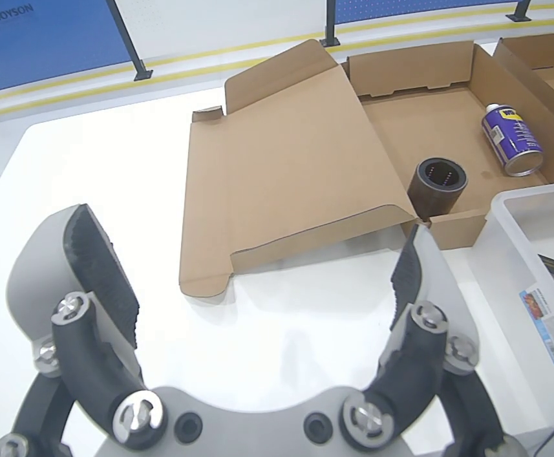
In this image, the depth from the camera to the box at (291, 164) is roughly 407mm.
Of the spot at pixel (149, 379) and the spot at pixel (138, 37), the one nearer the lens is the spot at pixel (149, 379).
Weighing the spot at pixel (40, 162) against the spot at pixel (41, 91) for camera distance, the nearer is the spot at pixel (40, 162).
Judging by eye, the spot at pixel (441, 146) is 452mm from the camera.
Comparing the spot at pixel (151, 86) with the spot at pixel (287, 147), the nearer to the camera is the spot at pixel (287, 147).
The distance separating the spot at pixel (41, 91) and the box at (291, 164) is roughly 2963mm.
